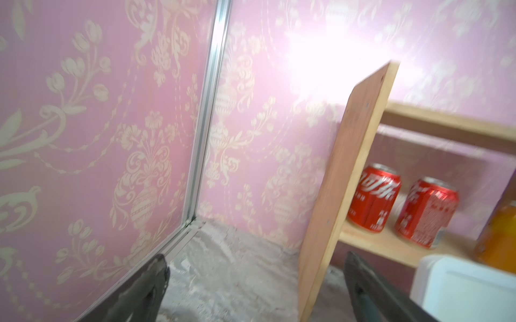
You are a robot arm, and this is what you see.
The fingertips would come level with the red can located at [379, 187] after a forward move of 202 mm.
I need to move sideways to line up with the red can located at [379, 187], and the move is 218 mm right.
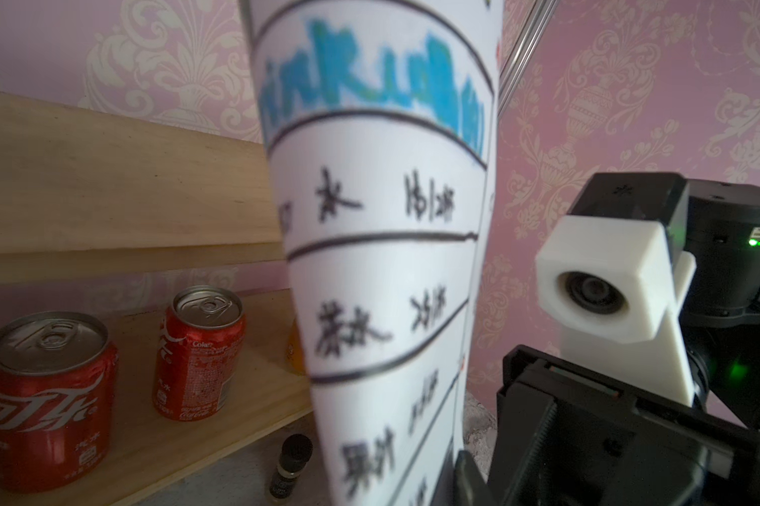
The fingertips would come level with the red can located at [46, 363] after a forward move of 101 mm.
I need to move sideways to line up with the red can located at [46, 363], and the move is 235 mm left.
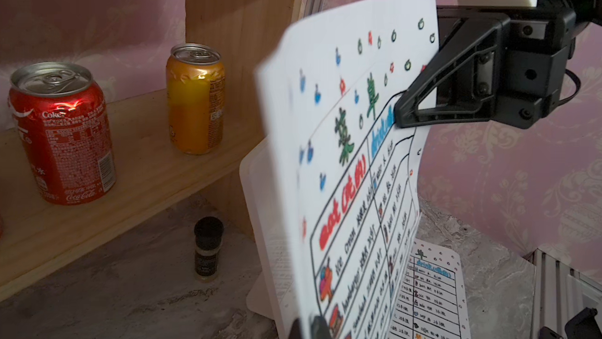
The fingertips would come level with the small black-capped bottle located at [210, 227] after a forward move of 299 mm.
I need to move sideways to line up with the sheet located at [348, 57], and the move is 16 mm right.
